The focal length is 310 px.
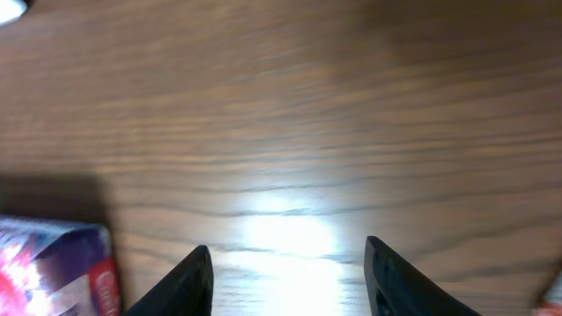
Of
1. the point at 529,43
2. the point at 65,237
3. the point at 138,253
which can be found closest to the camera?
the point at 529,43

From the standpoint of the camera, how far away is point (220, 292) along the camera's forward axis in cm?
22.0

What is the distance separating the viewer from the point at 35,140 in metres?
0.224

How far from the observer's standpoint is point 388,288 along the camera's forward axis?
69 millimetres

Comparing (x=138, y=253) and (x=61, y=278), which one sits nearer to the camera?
(x=61, y=278)

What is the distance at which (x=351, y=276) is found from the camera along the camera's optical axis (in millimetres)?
193

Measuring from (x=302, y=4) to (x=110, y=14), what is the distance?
12.0cm

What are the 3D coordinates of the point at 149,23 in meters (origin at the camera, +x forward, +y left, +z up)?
(0.182, 0.079, 0.082)

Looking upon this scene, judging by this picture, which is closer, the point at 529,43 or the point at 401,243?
the point at 529,43

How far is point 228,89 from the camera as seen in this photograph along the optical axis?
0.595 ft

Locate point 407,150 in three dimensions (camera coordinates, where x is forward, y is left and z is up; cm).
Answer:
(16.7, -6.9, 0.4)

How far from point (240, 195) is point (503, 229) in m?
0.152

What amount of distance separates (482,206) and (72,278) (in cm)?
25.2

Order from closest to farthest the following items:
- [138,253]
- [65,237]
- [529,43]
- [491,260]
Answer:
[529,43], [491,260], [65,237], [138,253]

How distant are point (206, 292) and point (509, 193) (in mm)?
162

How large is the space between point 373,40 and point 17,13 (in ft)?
0.728

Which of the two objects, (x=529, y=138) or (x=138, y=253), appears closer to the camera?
(x=529, y=138)

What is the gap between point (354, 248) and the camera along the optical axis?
188 mm

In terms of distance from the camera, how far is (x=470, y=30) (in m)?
0.147

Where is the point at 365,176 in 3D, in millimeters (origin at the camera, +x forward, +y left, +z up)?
(176, -48, -11)

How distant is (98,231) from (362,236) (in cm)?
18.7

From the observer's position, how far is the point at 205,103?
0.187m

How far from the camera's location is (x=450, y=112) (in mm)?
158
